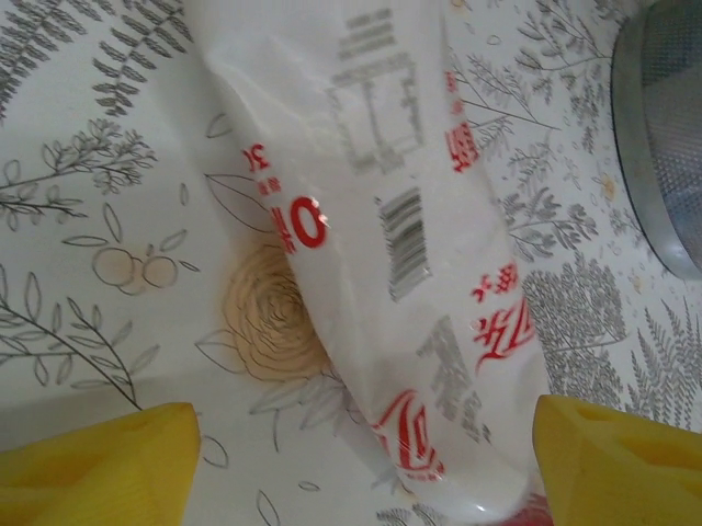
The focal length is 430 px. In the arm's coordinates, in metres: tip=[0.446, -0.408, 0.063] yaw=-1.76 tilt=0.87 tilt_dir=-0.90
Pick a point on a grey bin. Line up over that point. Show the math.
Grey bin: pixel (656, 68)
Where the gripper would land: (279, 400)
Offset right in the picture: about 0.234 m
Offset up in the picture: about 0.177 m
Picture right, in the arm's axes = (cos(yaw), sin(yaw)) = (cos(-1.76), sin(-1.76)) = (-0.188, -0.982)
Picture up, in the arm's axes = (-sin(yaw), cos(yaw)) = (0.982, -0.188)
Move = offset right * picture right + offset up * picture up = 0.234 * (-0.188, -0.982) + 0.177 * (0.982, -0.188) = (0.130, -0.263) m
Target = tip + move = (0.446, -0.408) + (0.130, -0.263) = (0.576, -0.671) m
Distance to move = sqrt(0.130^2 + (-0.263)^2) = 0.293 m
Lined up before the move (within 0.02 m)? 0.293 >= 0.02, so no
